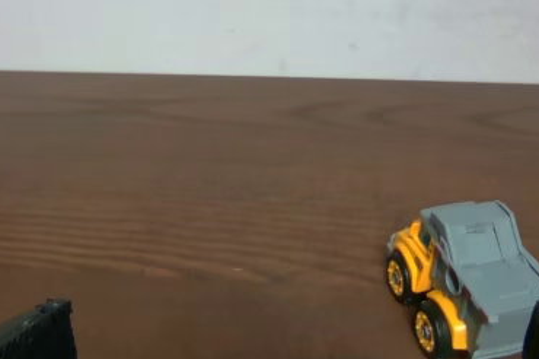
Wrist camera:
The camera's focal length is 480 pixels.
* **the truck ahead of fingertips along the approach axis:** 12.5 cm
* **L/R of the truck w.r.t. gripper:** Right
